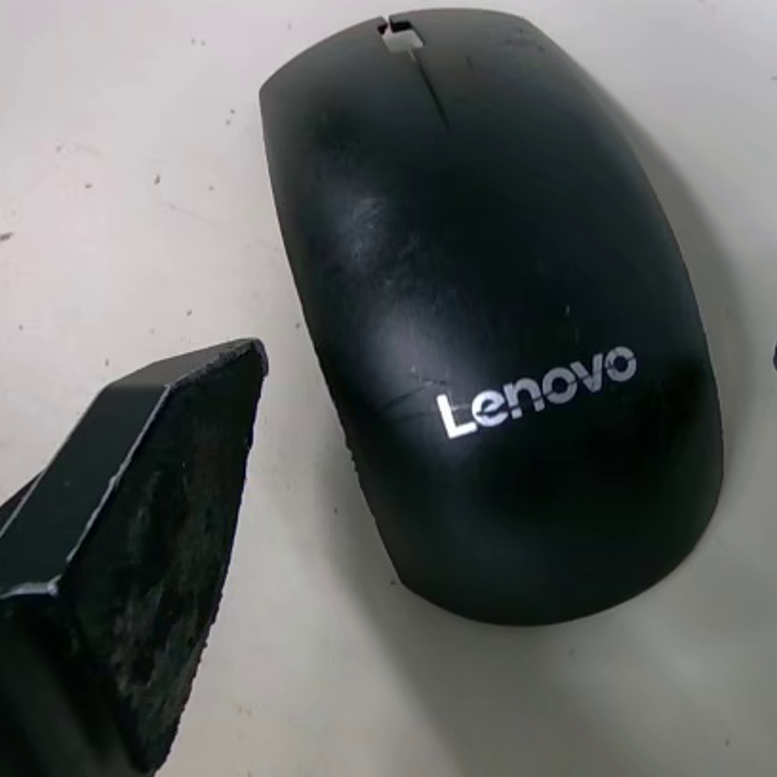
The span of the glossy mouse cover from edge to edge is 2.1 in.
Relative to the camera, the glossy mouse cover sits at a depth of 3.9 in.
